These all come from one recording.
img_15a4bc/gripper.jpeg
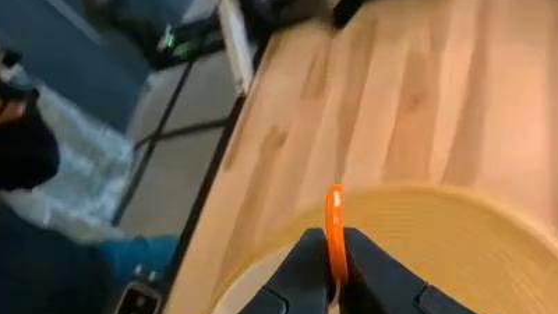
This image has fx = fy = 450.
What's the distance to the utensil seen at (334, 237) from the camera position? 9.4 centimeters.
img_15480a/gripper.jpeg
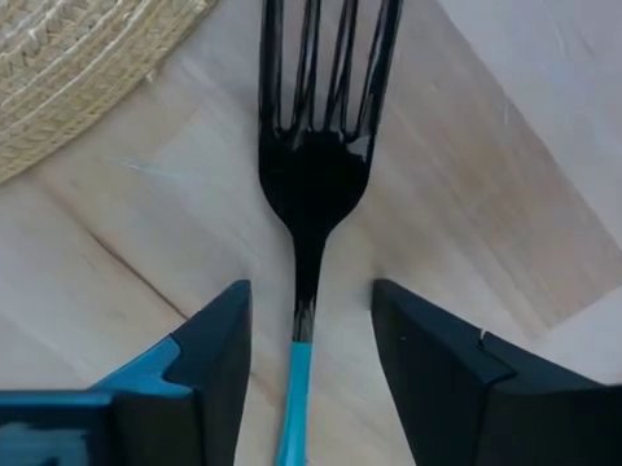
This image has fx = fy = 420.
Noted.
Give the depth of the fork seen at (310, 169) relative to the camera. 9.8 centimeters.
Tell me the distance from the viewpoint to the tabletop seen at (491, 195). 10.3 centimeters.
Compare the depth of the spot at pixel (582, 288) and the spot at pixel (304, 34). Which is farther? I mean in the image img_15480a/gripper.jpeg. The spot at pixel (582, 288).
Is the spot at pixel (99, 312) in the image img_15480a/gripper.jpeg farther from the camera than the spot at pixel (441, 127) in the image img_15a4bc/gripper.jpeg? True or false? False.
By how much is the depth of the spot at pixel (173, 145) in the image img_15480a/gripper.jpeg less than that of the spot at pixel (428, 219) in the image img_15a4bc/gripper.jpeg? 26.3 centimeters.
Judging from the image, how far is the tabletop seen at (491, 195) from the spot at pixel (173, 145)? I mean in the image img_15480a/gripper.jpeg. 7.6 centimeters.
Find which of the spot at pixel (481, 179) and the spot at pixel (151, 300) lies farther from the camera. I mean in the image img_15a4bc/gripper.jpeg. The spot at pixel (151, 300).
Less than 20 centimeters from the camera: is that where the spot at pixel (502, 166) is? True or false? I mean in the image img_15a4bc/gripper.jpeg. False.
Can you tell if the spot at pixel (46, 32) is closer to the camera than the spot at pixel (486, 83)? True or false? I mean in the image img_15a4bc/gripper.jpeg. False.
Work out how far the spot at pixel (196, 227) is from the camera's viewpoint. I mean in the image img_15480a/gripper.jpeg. 10.6 centimeters.
